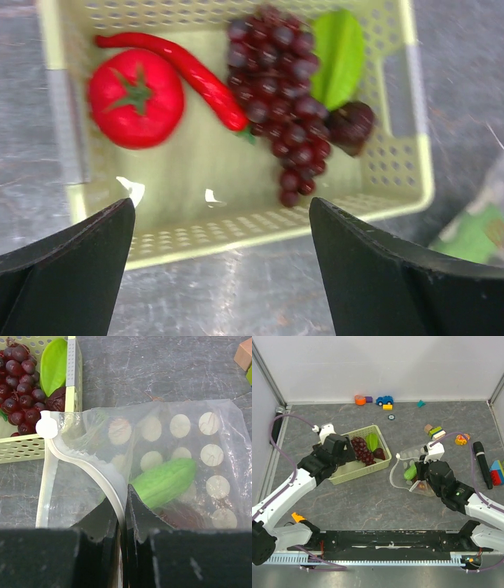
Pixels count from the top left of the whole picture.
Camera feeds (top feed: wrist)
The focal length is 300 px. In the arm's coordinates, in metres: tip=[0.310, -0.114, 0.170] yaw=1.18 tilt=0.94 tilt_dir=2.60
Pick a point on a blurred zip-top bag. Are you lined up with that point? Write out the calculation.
Blurred zip-top bag: pixel (486, 218)
Where the gripper would land if lowered straight down: (192, 194)
Offset right in the image ≈ 0.314 m
Offset up in the image ≈ -0.029 m
Image right, in the arm's axes = (cos(yaw), sin(yaw)) = (cos(1.18), sin(1.18)) = (0.381, 0.925)
Image up, in the arm's axes = (-sin(yaw), cos(yaw)) = (-0.925, 0.381)
Move = offset right × image right + offset up × image up = 0.314 × (0.381, 0.925) + (-0.029) × (-0.925, 0.381) = (0.146, 0.279) m
Target = tip + move = (0.310, -0.114) + (0.146, 0.279) = (0.456, 0.165) m
Distance to move = √(0.146² + 0.279²) = 0.315 m
Lined up (within 0.02 m)? 0.315 ≥ 0.02, so no
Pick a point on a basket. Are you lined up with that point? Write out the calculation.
Basket: pixel (69, 133)
Where the gripper would land if lowered straight down: (192, 194)
Offset right in the image ≈ -0.091 m
Offset up in the image ≈ 0.045 m
Image right, in the arm's axes = (cos(yaw), sin(yaw)) = (cos(1.18), sin(1.18)) = (0.381, 0.925)
Image up, in the arm's axes = (-sin(yaw), cos(yaw)) = (-0.925, 0.381)
Move = offset right × image right + offset up × image up = -0.091 × (0.381, 0.925) + 0.045 × (-0.925, 0.381) = (-0.076, -0.067) m
Target = tip + move = (0.310, -0.114) + (-0.076, -0.067) = (0.234, -0.181) m
Distance to move = √((-0.076)² + (-0.067)²) = 0.101 m
Lined up (within 0.02 m)? 0.101 ≥ 0.02, so no
